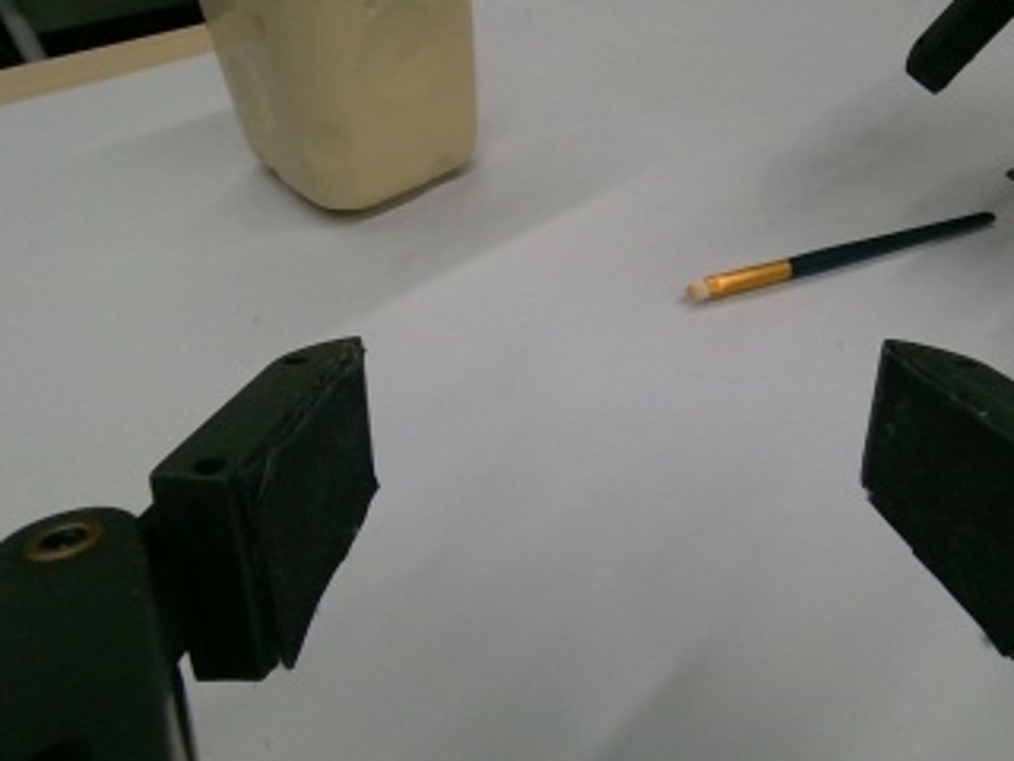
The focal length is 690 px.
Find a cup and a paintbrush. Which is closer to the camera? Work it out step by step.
Cup: pixel (350, 96), depth ≈ 24.1 cm
Paintbrush: pixel (841, 255), depth ≈ 26.9 cm
Compare the depths: 24.1 < 26.9
Closer to the camera: cup
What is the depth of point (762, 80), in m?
0.39
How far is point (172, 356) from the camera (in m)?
0.23
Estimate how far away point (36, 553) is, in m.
0.07
